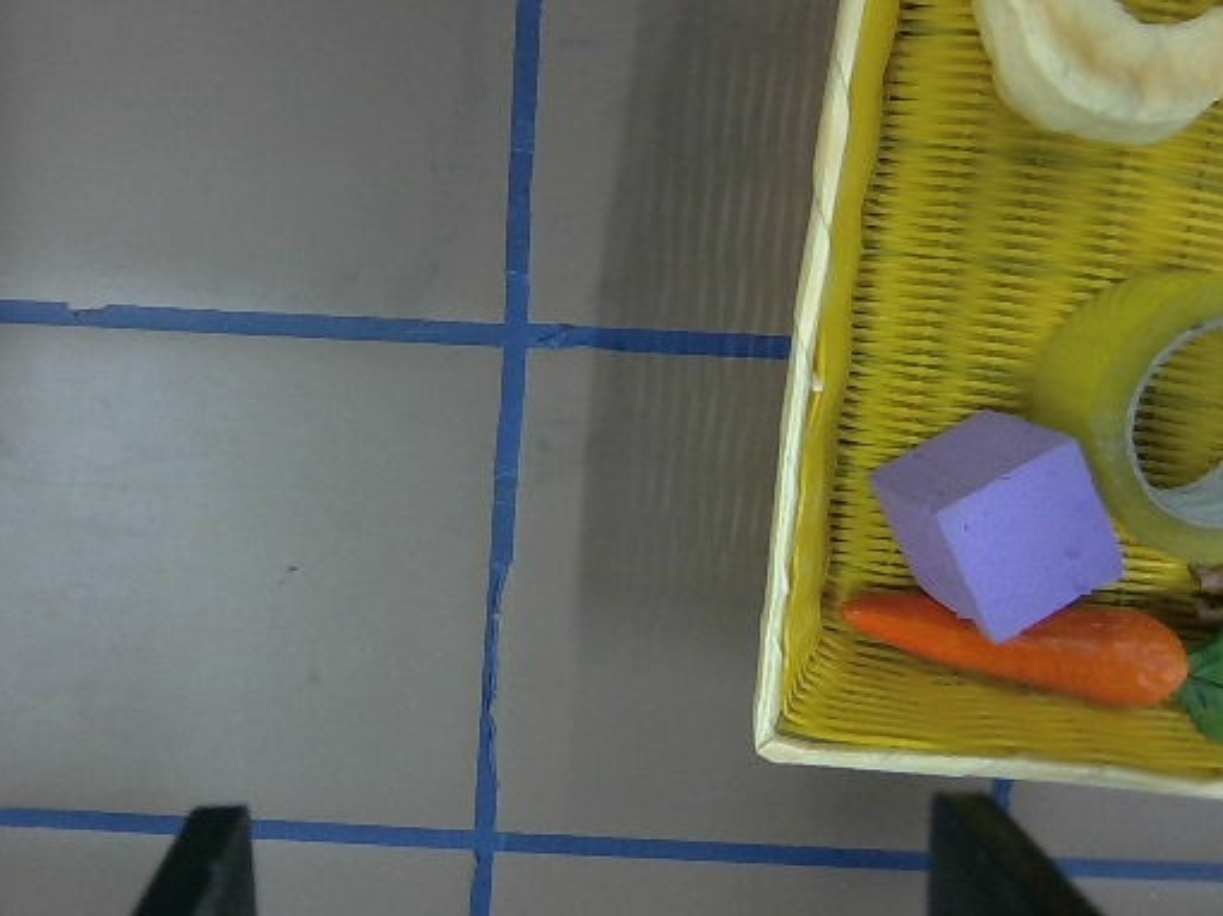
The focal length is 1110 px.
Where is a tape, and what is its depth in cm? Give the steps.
Location: (1111, 348)
Opposite edges: (1146, 276), (1146, 543)
Apparent size = 543 - 276 = 267 px
Real size ~ 10.7 cm
Depth = focal length * real size / apparent size = 1110 * 10.7 / 267 = 44.5 cm
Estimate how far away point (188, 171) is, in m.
0.47
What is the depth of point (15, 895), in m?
0.54
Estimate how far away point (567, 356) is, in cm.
48.3
